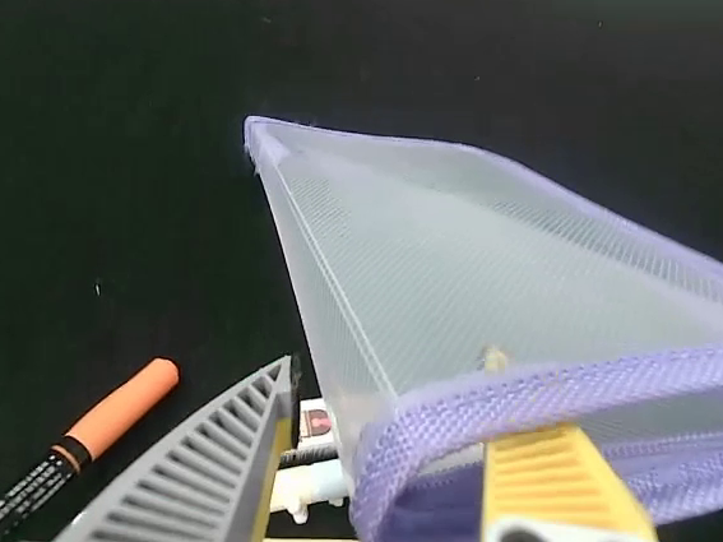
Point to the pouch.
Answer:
(474, 279)

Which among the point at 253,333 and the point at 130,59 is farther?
the point at 130,59

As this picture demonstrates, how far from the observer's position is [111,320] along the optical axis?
0.24 meters

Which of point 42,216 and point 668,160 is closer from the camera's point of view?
point 42,216

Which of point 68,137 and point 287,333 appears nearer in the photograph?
point 287,333

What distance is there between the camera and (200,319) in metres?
0.24

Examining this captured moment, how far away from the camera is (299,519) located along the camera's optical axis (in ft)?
0.58

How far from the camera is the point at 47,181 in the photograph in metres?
0.28

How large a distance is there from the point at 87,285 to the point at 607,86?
33.3cm

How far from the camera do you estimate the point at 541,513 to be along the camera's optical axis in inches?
3.23

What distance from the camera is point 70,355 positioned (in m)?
0.23

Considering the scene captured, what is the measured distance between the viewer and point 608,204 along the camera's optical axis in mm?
312

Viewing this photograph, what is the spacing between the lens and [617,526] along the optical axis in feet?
0.26

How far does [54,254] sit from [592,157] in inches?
11.24

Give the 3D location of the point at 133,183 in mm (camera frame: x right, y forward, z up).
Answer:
(-112, 285, 43)

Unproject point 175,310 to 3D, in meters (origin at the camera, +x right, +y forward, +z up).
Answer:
(-0.078, 0.242, -0.017)

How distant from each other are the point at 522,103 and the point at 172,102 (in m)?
0.21

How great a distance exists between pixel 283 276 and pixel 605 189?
0.18 meters
